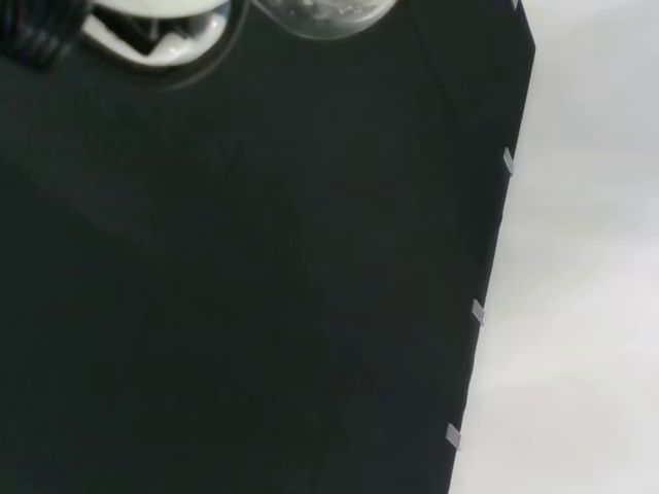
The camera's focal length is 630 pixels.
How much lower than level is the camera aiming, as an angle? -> 34°
